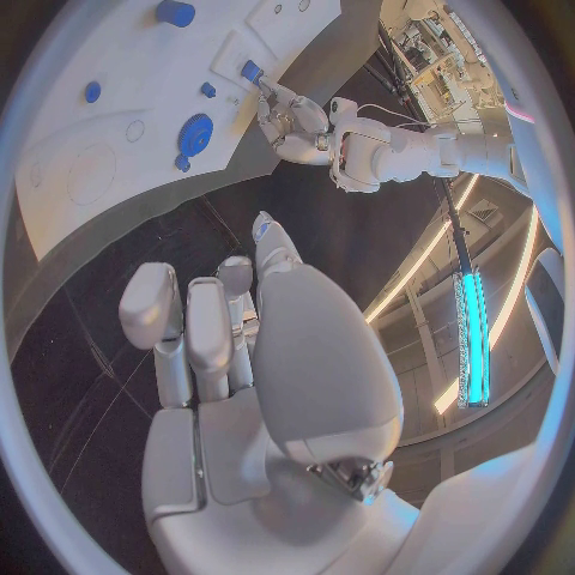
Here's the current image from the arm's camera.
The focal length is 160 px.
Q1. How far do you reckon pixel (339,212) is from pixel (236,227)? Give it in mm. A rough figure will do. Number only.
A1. 663

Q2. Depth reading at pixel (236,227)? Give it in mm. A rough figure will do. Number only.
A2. 898

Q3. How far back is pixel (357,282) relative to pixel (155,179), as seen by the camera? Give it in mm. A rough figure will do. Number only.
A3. 971

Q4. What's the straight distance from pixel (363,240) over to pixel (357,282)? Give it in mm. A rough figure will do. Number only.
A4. 260

